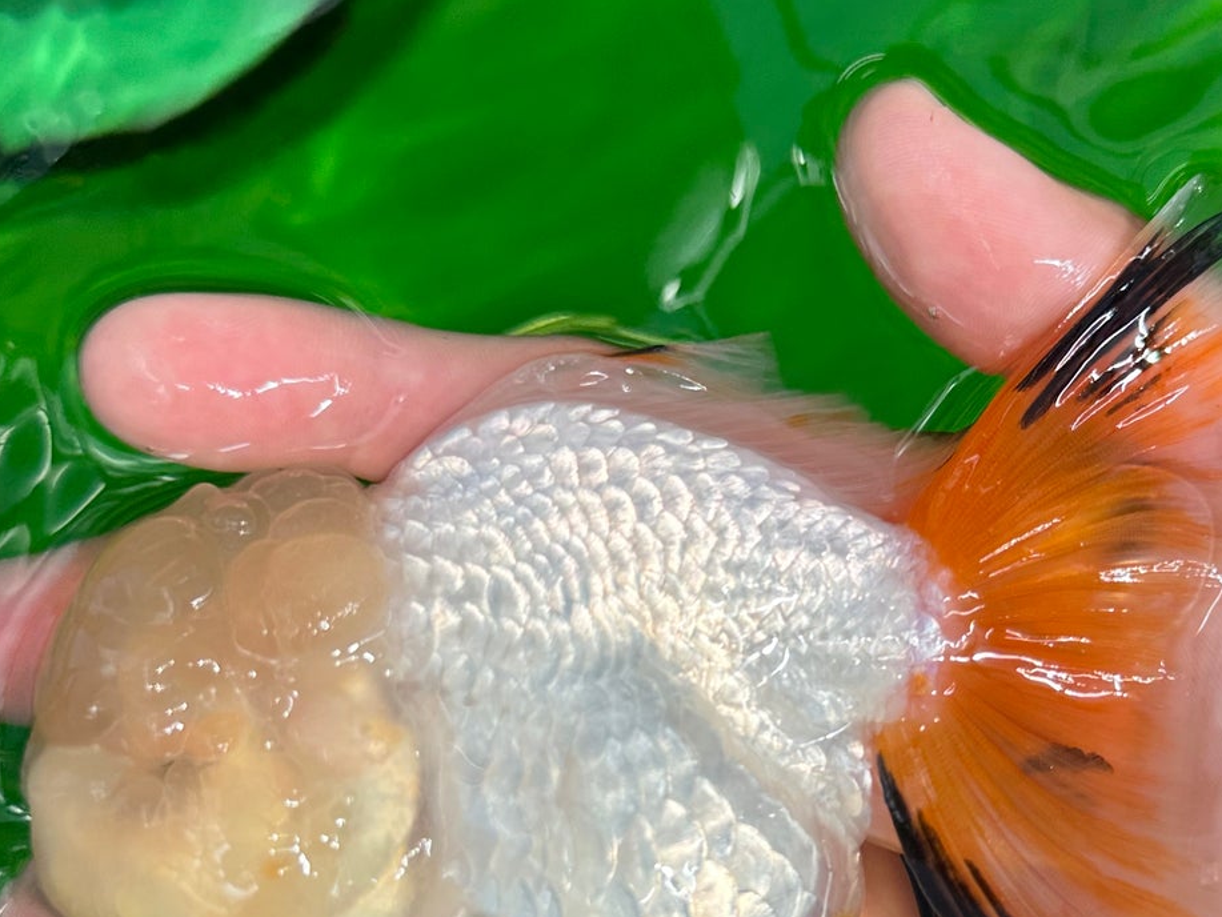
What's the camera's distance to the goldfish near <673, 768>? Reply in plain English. It's roughly 29.8 cm from the lens.
